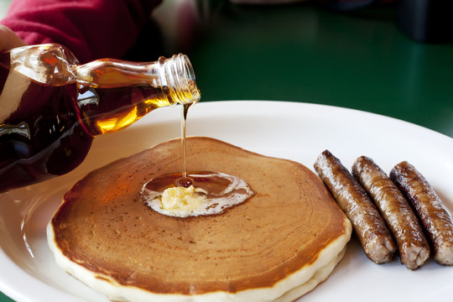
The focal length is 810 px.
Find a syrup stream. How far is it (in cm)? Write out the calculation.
Location: (184, 122)
Edges: (184, 104), (184, 186)
Span in pixels = 186 - 104 = 82 px
True span ~ 4.8 cm
Distance from the camera = focal length * true span / span in pixels = 810 * 4.8 / 82 = 47.4 cm
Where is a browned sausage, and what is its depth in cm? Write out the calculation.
Location: (356, 208)
Edges: (321, 153), (389, 260)
Span in pixels = sqrt((389 - 321)**2 + (260 - 153)**2) = 127 px
True span ~ 6.9 cm
Distance from the camera = focal length * true span / span in pixels = 810 * 6.9 / 127 = 44.0 cm
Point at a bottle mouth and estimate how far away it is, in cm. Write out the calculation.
Location: (180, 80)
Edges: (173, 55), (188, 102)
Span in pixels = sqrt((188 - 173)**2 + (102 - 55)**2) = 49 px
True span ~ 2.7 cm
Distance from the camera = focal length * true span / span in pixels = 810 * 2.7 / 49 = 44.6 cm
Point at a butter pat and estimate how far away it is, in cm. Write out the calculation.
Location: (183, 198)
Edges: (160, 200), (205, 196)
Span in pixels = sqrt((205 - 160)**2 + (200 - 196)**2) = 45 px
True span ~ 2.5 cm
Distance from the camera = focal length * true span / span in pixels = 810 * 2.5 / 45 = 45.0 cm
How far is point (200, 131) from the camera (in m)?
0.553
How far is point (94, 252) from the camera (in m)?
0.417
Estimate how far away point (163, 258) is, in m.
0.410
